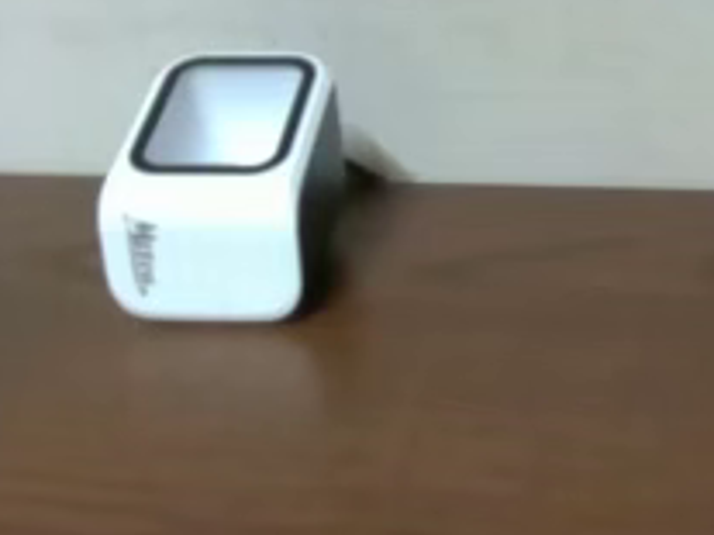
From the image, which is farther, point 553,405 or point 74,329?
point 74,329

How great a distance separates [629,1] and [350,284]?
19.5cm

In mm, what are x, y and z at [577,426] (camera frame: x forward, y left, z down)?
(417, -84, 60)

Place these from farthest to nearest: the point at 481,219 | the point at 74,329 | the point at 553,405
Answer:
the point at 481,219, the point at 74,329, the point at 553,405

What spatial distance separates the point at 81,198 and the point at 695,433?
0.393 metres

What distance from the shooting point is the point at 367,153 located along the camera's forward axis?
0.631 m

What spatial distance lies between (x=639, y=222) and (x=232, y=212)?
212 mm

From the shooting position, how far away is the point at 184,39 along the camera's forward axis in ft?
2.058

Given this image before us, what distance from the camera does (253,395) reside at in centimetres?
46.2

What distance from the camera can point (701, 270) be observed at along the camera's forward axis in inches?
20.25

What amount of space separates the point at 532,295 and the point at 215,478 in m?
0.173

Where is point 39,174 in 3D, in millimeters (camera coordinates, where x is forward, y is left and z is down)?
(696, 175, -51)

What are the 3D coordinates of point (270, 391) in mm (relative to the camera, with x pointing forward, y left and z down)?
(464, 32, 50)

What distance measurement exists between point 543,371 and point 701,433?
2.97 inches

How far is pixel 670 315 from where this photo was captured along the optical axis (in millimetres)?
481

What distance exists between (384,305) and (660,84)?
186 millimetres

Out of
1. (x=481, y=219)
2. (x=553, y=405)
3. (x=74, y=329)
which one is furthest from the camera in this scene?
(x=481, y=219)

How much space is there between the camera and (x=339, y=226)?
603 millimetres

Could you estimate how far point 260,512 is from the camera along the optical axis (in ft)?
1.296

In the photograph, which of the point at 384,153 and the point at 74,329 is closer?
the point at 74,329

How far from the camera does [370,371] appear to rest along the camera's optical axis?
46.8 cm

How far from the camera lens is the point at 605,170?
598 millimetres
